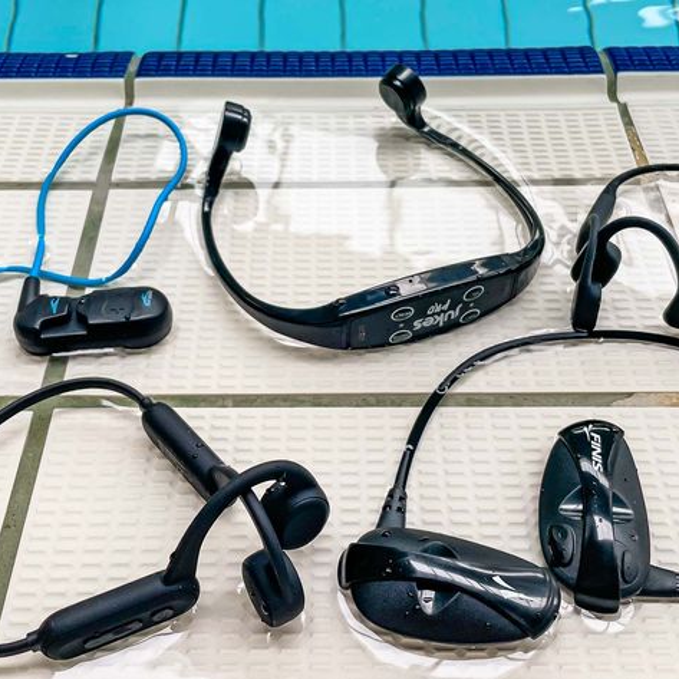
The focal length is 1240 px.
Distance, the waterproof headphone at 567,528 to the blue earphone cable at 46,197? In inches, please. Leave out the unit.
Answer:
10.5
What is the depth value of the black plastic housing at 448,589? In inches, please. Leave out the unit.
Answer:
15.3
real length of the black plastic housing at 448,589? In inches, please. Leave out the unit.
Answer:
2.8
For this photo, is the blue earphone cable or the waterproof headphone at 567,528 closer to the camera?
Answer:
waterproof headphone
